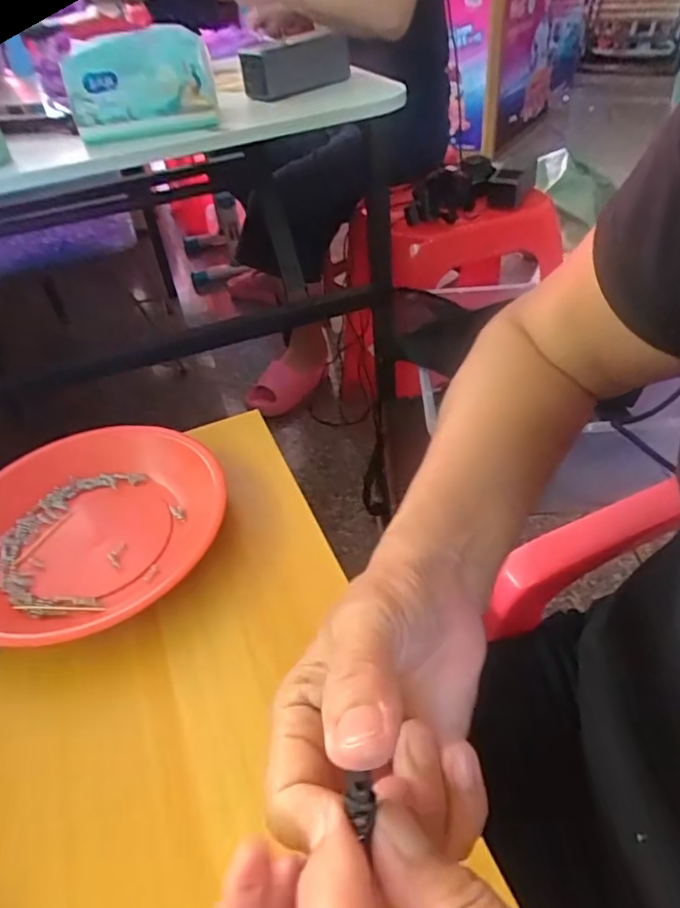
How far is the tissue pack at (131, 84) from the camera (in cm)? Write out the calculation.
Endpoints: (67, 93), (212, 72)
True size ≈ 15.7 cm
Size in pixels = √((212 - 67)² + (93 - 72)²) = 147 px
Focal length ≈ 600 px
Depth = focal length · true size / size in pixels = 600 · 15.7 / 147 = 64.1 cm
